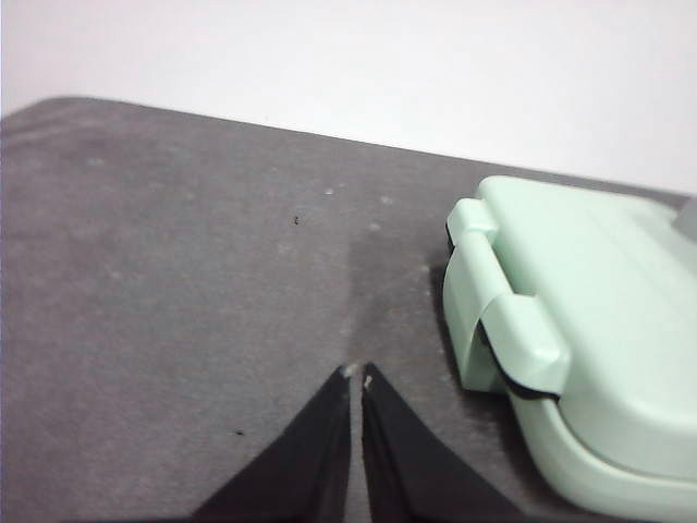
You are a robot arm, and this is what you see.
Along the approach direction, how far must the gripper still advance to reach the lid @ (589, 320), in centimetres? That'd be 10.6 cm.
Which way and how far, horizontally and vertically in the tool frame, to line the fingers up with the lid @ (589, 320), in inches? It's 4.3 in to the right and 1.5 in down.
